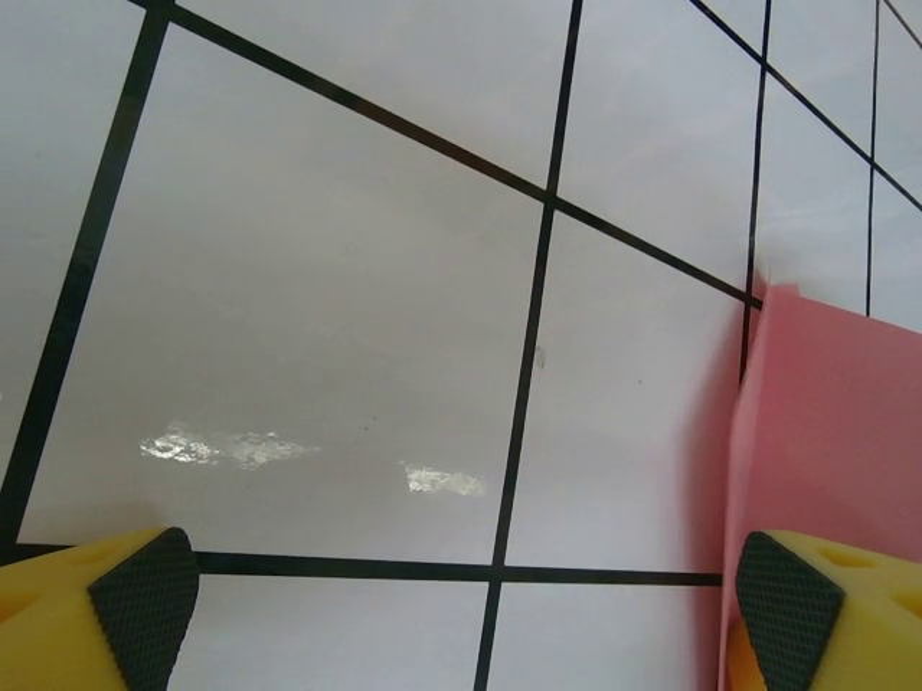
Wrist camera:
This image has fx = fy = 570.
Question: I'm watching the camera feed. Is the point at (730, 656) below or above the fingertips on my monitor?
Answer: Below

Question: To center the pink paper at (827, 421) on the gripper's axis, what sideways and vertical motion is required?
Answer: Right 5.9 in, down 2.2 in

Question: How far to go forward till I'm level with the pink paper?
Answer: 5.0 in

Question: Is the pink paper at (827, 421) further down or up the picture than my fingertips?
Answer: Up

